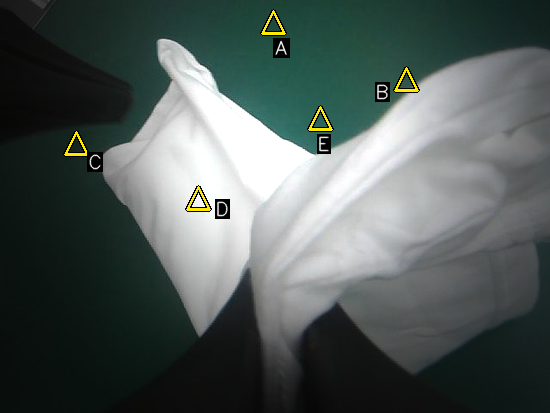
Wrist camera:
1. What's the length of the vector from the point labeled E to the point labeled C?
Just about 11.4 in.
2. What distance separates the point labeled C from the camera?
The point labeled C sits about 19.0 in away.
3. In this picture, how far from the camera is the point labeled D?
The depth is 13.8 in.
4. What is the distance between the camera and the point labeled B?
The depth is 13.2 in.
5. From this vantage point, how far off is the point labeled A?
About 16.5 in from the camera.
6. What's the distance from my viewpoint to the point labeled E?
The depth is 14.0 in.
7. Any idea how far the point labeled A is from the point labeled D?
About 7.6 in apart.
